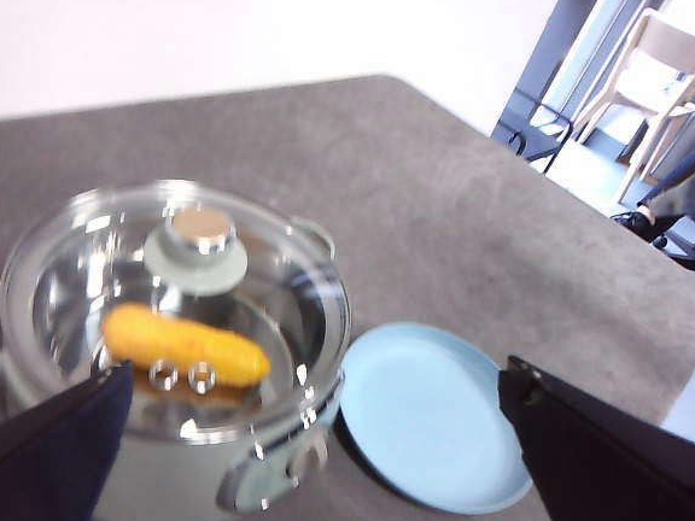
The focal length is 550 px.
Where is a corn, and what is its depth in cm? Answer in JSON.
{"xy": [142, 337], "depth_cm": 41.1}
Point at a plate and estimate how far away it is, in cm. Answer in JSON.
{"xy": [426, 422], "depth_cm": 52.7}
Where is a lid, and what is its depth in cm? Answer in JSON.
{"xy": [187, 250], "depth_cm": 35.8}
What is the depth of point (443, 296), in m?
0.687
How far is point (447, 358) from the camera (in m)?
0.594
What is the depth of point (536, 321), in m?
0.697
